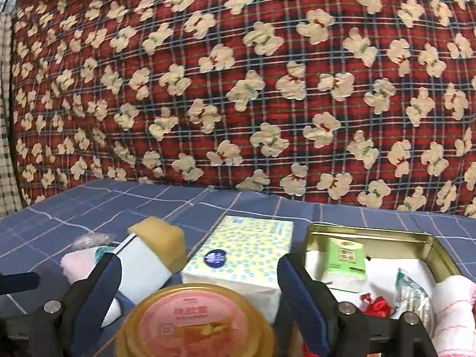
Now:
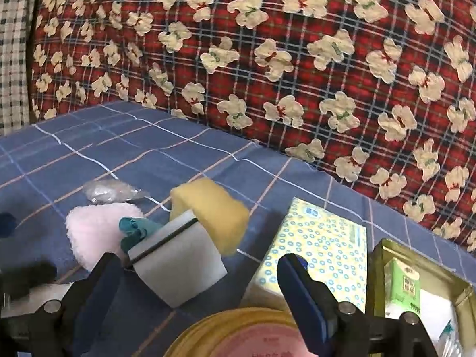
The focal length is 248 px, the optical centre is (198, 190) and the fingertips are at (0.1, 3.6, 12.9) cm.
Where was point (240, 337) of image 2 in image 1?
[166, 300]
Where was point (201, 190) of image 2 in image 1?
[147, 224]
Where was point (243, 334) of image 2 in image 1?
[168, 298]
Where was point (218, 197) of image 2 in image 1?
[160, 226]
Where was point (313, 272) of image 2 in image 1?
[230, 257]
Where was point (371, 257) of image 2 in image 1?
[305, 244]
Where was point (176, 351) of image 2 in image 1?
[126, 318]
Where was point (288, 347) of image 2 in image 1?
[204, 303]
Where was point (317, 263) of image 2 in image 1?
[235, 251]
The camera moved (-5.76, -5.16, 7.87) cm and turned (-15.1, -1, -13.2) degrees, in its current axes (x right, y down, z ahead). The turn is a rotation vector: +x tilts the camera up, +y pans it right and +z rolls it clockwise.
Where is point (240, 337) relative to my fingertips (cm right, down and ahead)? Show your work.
Match in image 1: (166, 300)
Lens distortion: too large to triangulate
Depth by eye ≈ 11.6 cm
Right of the camera ≈ 2.3 cm
Down from the camera ≈ 8.0 cm
Offset = (right, down, depth) − fingertips = (2.3, 8.0, 11.6) − (0.1, 3.6, 12.9) = (2.2, 4.4, -1.3) cm
Between the fingers? no
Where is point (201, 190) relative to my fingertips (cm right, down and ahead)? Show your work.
Match in image 1: (147, 224)
Lens distortion: small
Corrected for the turn = (147, 224) rotated by (15.1, 1, 13.2) degrees = (152, 147)
Disparity in x = 152 − 201 = -49 px
Pixels from centre = 152 − 198 = -46 px
Depth = (focal length × move right − pixels from centre × move ahead) / disparity = (248 × (-5.76) − (-46) × 7.87) / (-49) = (-1428.48 − (-362.02)) / (-49) = -1066.46 / (-49) = 21.8 cm
Right of the camera = (x − centre x) × depth / focal length = (201 − 198) × 21.8 / 248 = 0.3 cm
Down from the camera = (y − centre y) × depth / focal length = (190 − 190) × 21.8 / 248 = 0.0 cm
Offset = (right, down, depth) − fingertips = (0.3, 0.0, 21.8) − (0.1, 3.6, 12.9) = (0.2, -3.6, 8.9) cm
Between the fingers? no
